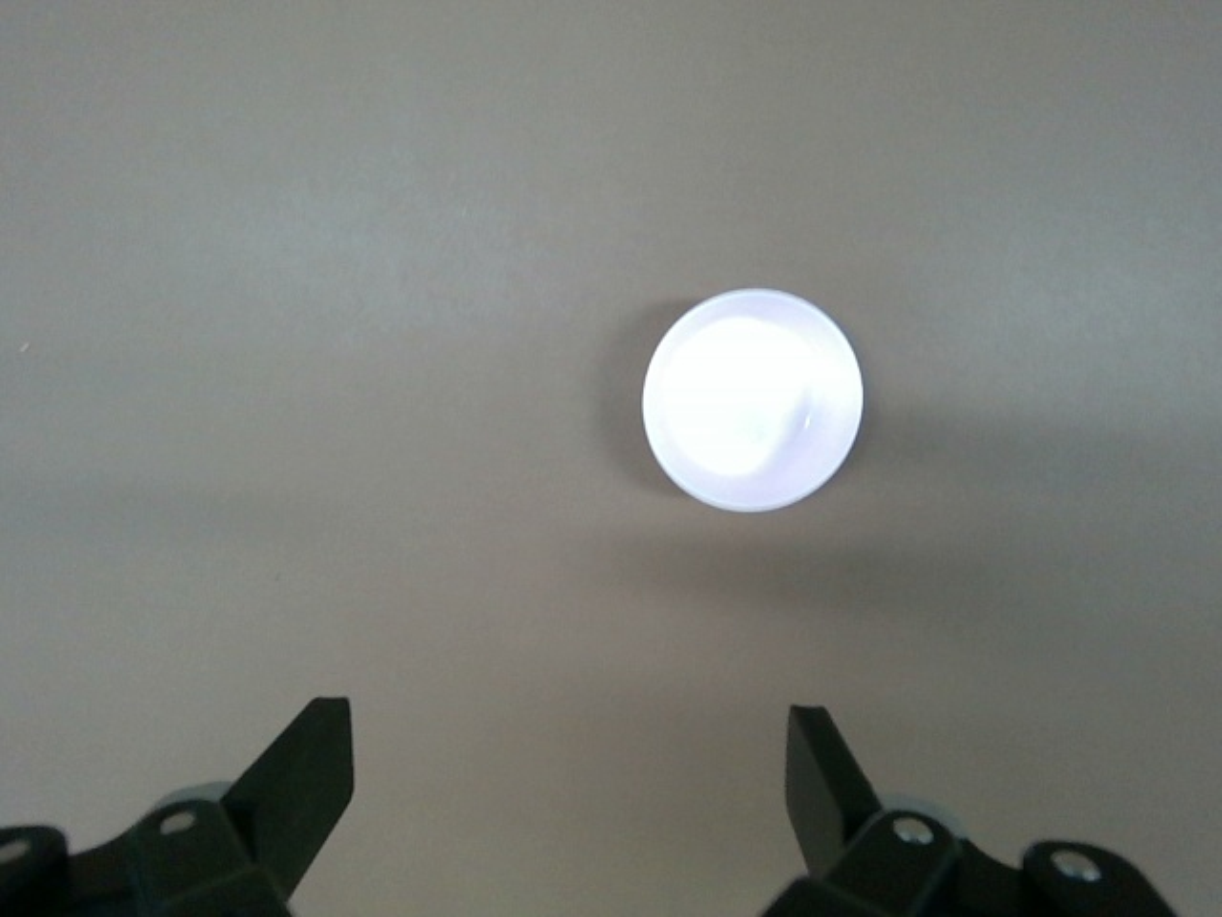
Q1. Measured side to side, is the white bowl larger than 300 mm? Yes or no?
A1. no

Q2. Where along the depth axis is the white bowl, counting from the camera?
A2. 436 mm

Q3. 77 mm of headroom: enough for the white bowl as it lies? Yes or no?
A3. yes

